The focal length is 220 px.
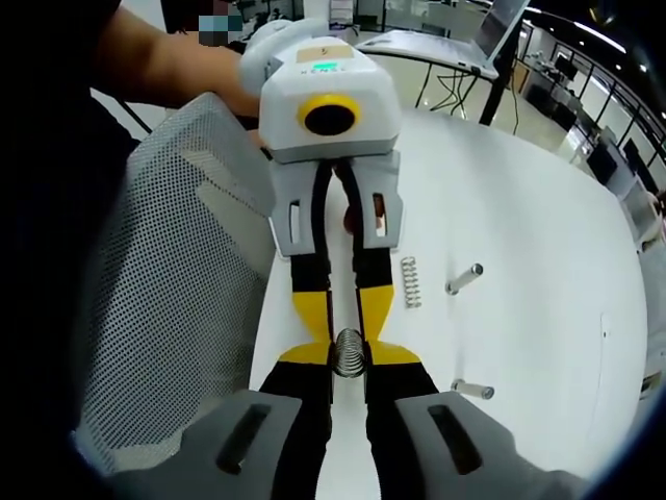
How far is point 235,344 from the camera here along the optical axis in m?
0.216

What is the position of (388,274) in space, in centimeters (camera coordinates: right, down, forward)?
(2.8, 1.7, 12.8)

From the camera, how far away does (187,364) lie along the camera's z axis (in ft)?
0.493

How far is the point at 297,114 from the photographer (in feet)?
0.265

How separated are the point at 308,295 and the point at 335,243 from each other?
0.416ft

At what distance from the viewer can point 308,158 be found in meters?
0.125

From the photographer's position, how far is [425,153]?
323 millimetres

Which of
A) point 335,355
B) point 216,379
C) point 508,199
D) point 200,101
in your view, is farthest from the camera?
point 508,199

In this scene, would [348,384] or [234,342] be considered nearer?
[348,384]

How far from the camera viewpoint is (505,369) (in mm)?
167

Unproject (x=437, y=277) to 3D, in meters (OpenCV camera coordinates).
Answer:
(0.106, 0.034, 0.225)

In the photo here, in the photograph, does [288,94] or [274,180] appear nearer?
[288,94]

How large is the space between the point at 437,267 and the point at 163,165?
29.5 centimetres

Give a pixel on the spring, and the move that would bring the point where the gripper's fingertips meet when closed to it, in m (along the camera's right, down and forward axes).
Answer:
[351, 352], offset (0.002, -0.004, -0.014)

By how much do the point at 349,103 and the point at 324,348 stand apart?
0.111 meters

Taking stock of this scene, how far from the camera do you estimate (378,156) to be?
0.128 m

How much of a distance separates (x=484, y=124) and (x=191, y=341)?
77.3cm

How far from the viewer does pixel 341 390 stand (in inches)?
6.86
